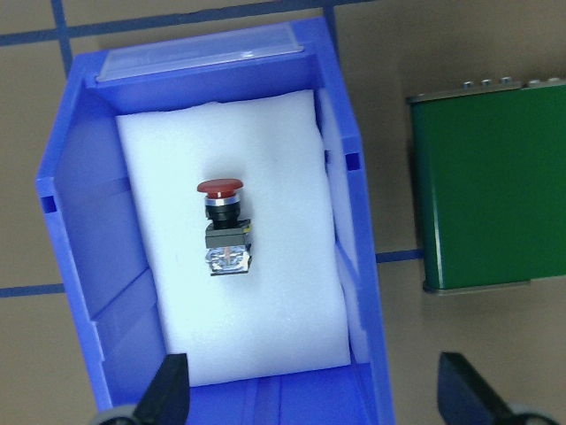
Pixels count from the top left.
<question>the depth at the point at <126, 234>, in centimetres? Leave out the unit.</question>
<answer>34.2</answer>
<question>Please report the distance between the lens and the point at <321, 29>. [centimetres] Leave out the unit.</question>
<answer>30.7</answer>
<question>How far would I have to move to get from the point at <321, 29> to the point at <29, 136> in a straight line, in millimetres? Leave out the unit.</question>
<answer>284</answer>
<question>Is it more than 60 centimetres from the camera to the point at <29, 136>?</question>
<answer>no</answer>
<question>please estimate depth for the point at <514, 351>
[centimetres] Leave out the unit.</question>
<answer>42.1</answer>
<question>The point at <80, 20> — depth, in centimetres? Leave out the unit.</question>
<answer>36.2</answer>
